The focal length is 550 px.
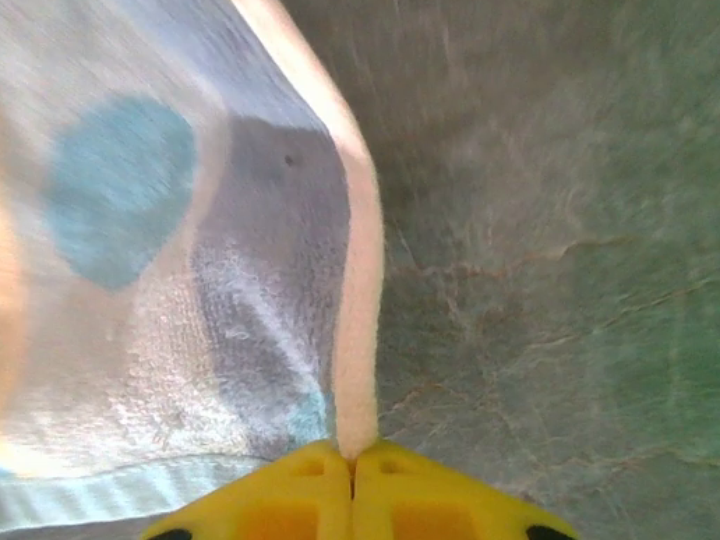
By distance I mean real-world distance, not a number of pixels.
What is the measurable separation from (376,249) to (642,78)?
0.069m

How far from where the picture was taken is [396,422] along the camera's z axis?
13.1 cm

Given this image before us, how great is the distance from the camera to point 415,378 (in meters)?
0.130

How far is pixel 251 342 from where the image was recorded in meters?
0.126

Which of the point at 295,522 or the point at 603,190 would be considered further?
the point at 603,190

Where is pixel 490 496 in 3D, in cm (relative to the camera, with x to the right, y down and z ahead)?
(1.7, 3.0, 7.2)

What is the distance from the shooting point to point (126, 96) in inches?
4.89

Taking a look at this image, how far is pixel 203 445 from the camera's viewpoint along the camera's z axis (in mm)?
131

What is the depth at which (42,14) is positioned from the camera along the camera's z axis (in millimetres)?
124

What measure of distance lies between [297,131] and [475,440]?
82 millimetres

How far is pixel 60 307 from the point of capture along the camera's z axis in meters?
0.133

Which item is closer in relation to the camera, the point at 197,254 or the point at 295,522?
the point at 295,522

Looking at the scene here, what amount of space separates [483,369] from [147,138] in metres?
0.095

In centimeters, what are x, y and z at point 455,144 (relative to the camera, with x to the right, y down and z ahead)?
(2.1, -2.8, 12.3)

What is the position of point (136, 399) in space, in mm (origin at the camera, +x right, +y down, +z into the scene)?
(-54, 32, 132)

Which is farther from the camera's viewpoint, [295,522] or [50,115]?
[50,115]

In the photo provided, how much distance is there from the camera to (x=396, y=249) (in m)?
0.127

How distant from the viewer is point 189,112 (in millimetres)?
122

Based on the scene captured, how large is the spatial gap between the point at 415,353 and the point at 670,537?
2.90 inches

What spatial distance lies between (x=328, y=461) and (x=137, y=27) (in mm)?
102

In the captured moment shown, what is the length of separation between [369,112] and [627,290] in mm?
71
